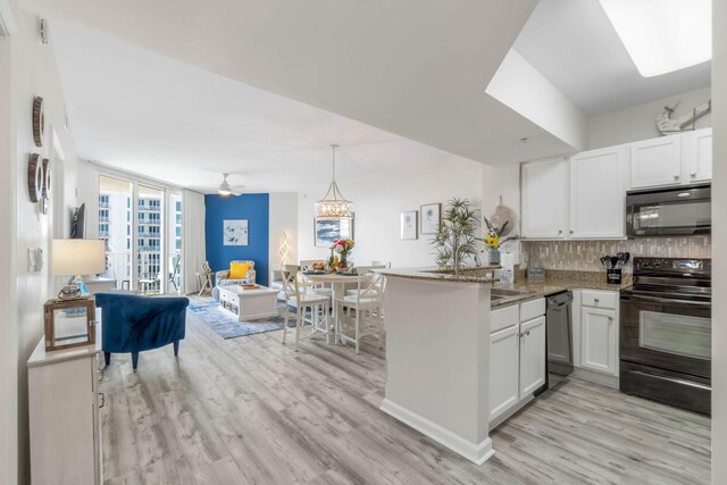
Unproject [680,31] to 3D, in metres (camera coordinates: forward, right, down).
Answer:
(2.04, 2.02, -1.34)

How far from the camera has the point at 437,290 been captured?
219cm

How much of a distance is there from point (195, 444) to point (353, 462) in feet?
3.46

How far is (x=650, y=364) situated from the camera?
2617 mm

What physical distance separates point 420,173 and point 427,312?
3.79 meters

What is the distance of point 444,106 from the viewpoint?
226 cm

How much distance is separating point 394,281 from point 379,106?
4.24 feet

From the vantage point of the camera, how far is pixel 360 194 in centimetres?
686

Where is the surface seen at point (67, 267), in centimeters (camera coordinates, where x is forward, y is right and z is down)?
(255, -235, 20)

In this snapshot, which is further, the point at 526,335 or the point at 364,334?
the point at 364,334

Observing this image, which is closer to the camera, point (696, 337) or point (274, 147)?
point (696, 337)

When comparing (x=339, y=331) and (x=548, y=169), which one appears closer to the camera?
(x=548, y=169)

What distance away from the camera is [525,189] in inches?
147

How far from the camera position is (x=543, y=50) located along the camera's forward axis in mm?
2330

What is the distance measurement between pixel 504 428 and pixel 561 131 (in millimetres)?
2590

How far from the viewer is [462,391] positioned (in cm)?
203

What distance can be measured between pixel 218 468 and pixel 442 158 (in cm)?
475

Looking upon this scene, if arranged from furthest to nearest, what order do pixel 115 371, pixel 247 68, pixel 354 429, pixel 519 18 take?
pixel 115 371 → pixel 354 429 → pixel 247 68 → pixel 519 18

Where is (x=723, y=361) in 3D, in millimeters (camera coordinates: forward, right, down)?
(830, 929, 308)

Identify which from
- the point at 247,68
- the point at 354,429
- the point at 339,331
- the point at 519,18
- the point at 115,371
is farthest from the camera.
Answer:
the point at 339,331

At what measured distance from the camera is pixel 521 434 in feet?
7.20

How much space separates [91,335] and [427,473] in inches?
78.0

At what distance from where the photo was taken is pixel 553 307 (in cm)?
277
